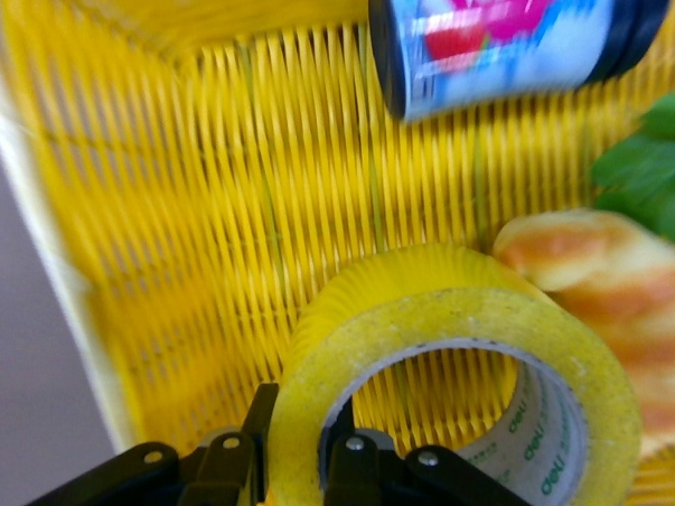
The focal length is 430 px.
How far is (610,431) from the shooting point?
12.6 centimetres

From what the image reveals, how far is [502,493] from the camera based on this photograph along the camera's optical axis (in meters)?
0.097

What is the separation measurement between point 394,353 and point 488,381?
103mm

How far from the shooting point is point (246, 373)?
0.201m

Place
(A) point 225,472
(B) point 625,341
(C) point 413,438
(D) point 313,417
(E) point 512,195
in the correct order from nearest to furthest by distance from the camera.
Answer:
(A) point 225,472, (D) point 313,417, (B) point 625,341, (E) point 512,195, (C) point 413,438

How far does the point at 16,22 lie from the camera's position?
0.121m

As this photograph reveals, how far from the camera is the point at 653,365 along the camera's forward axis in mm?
157

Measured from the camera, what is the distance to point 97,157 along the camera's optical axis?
142 mm

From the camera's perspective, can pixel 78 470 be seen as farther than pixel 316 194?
Yes

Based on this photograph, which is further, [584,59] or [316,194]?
[316,194]

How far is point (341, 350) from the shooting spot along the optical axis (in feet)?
0.391

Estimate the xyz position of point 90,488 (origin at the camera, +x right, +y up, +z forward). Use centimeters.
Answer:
(-5.7, -5.4, 9.8)

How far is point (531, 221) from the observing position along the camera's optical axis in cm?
16.7

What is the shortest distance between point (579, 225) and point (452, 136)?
59 mm

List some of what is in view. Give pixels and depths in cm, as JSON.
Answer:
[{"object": "tape", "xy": [444, 376], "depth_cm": 19.9}]

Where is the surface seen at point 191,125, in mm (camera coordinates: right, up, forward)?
(-59, 51, 174)

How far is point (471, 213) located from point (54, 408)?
220 millimetres

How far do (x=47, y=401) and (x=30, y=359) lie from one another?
23mm
